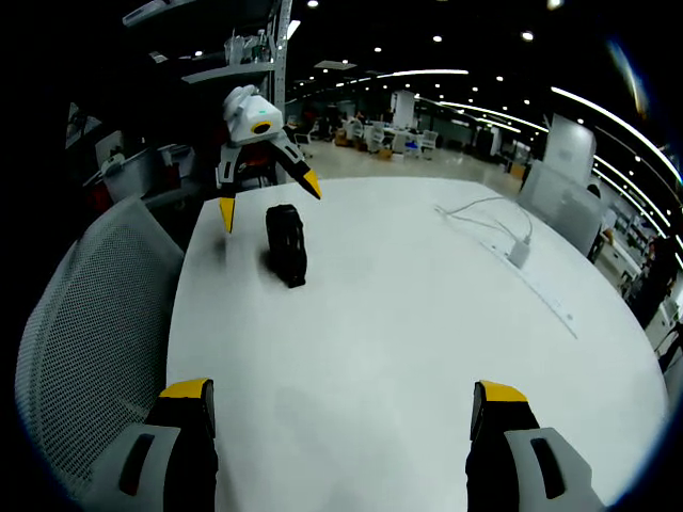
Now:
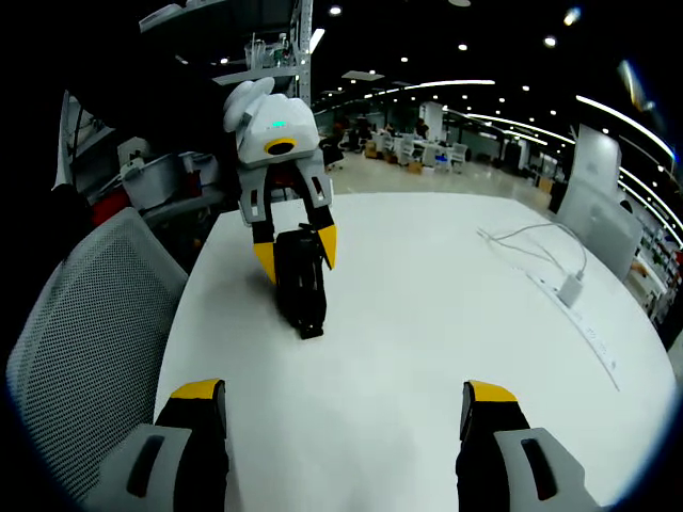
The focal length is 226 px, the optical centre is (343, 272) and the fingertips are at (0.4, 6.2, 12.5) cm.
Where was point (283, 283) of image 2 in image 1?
[273, 244]
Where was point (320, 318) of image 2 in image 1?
[302, 271]
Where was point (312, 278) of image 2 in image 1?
[296, 239]
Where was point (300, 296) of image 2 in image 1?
[287, 252]
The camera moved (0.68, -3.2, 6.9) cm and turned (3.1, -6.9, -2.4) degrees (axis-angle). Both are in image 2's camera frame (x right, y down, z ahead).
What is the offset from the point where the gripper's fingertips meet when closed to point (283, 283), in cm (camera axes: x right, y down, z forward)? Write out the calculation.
In image 1: (273, 244)
Lens distortion: small
With the camera's turn undone = (273, 244) rotated by (-3.1, 6.9, 2.4) degrees = (303, 255)
Shift in y = 255 - 283 = -28 px
Pixels from centre = 255 - 272 = -17 px
Depth = (focal length × move down - pixels from centre × move ahead) / shift = (226 × (-3.2) - (-17) × 6.9) / (-28) = (-723.2 - (-117.3)) / (-28) = -605.9 / (-28) = 21.6 cm
Right of the camera ≈ -5.9 cm
Down from the camera ≈ 1.1 cm
From the fingertips = (right, down, depth) - fingertips = (-5.9, 1.1, 21.6) - (0.4, 6.2, 12.5) = (-6.3, -5.1, 9.1) cm
Between the fingers? no
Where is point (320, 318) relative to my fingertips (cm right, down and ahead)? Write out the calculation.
In image 1: (302, 271)
Lens distortion: small
With the camera's turn undone = (302, 271) rotated by (-3.1, 6.9, 2.4) degrees = (329, 282)
Shift in y = 282 - 318 = -36 px
Pixels from centre = 282 - 272 = 10 px
Depth = (focal length × move down - pixels from centre × move ahead) / shift = (226 × (-3.2) - 10 × 6.9) / (-36) = (-723.2 - 69) / (-36) = -792.2 / (-36) = 22.0 cm
Right of the camera = (x - centre x) × depth / focal length = (320 - 343) × 22.0 / 226 = -2.2 cm
Down from the camera = (y - centre y) × depth / focal length = (318 - 272) × 22.0 / 226 = 4.5 cm
From the fingertips = (right, down, depth) - fingertips = (-2.2, 4.5, 22.0) - (0.4, 6.2, 12.5) = (-2.6, -1.7, 9.5) cm
Between the fingers? no
